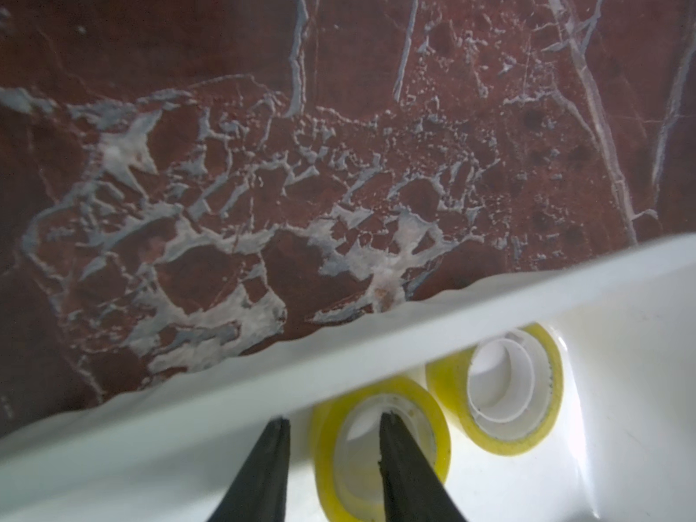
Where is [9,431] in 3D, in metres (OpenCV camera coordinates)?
(-0.103, 0.049, 0.085)

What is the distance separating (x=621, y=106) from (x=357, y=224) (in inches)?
5.70

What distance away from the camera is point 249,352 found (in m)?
0.103

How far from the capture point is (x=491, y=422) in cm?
10.8

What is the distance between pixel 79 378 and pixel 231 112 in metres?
0.096

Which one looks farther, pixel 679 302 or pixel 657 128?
pixel 657 128

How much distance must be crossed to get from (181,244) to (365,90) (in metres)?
0.087

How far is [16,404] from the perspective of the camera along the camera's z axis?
8.5 centimetres

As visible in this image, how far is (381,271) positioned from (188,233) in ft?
0.233

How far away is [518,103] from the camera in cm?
13.4

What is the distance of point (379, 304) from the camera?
0.116 metres

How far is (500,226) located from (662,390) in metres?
0.075

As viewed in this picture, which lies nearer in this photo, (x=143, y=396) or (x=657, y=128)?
(x=143, y=396)

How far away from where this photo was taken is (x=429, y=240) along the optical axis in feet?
0.400

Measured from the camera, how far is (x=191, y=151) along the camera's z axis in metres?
0.099

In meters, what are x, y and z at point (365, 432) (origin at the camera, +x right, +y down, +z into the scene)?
(0.006, 0.054, 0.101)

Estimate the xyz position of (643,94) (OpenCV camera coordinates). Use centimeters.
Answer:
(14.5, -7.7, 15.3)

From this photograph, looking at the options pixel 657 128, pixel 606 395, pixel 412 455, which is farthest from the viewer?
pixel 657 128

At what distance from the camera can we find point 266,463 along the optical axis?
0.072 meters

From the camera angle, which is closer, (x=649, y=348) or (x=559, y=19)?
(x=649, y=348)

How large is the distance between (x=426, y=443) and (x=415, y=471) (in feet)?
0.106

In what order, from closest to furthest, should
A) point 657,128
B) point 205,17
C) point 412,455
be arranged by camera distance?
point 412,455 < point 205,17 < point 657,128

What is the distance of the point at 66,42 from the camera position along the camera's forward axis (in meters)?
0.089
